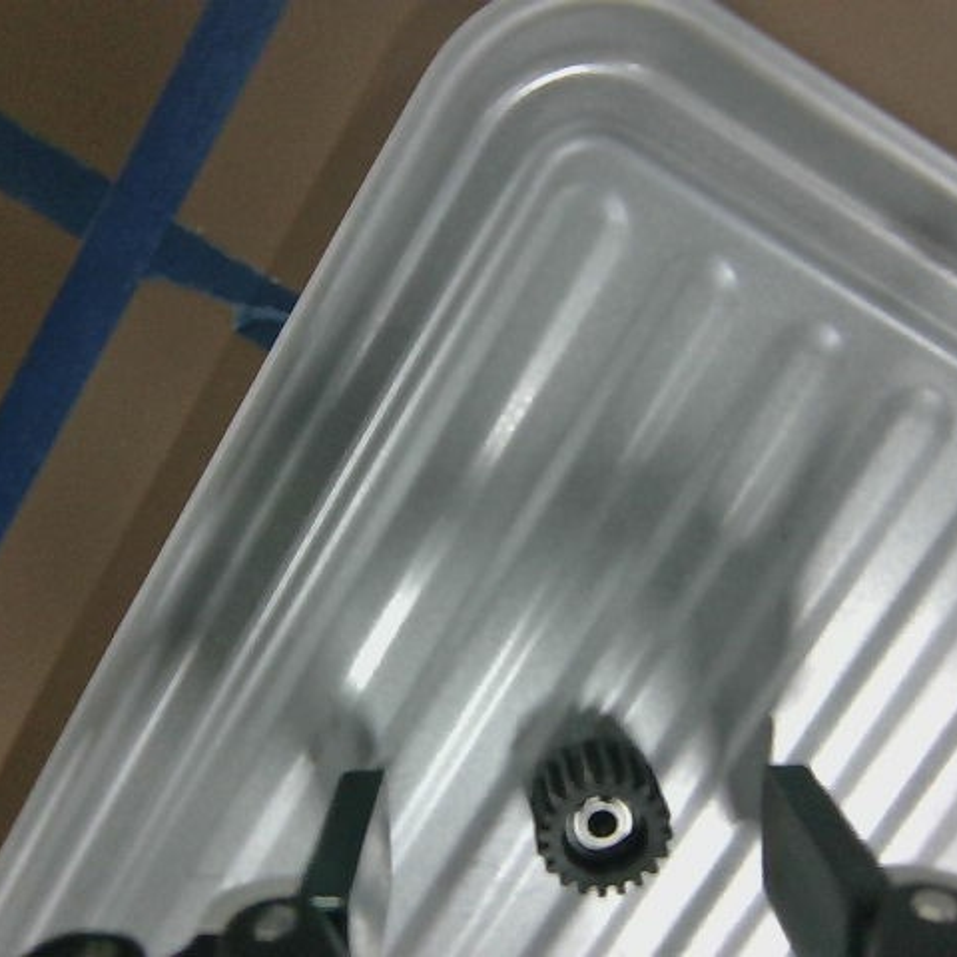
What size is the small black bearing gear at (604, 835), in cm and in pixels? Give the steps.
Real span ≈ 2.3 cm
Edge pixels: (577, 745), (622, 891)
Span in pixels = √((622 − 577)² + (891 − 745)²) = 153 px
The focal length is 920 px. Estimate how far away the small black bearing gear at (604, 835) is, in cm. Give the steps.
Distance from the camera = focal length × real span ÷ span in pixels = 920 × 2.3 ÷ 153 = 13.8 cm
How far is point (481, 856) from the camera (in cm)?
15.3
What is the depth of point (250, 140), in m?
0.136
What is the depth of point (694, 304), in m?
0.140
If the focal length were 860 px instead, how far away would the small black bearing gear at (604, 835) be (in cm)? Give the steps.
Distance from the camera = focal length × real span ÷ span in pixels = 860 × 2.3 ÷ 153 = 12.9 cm
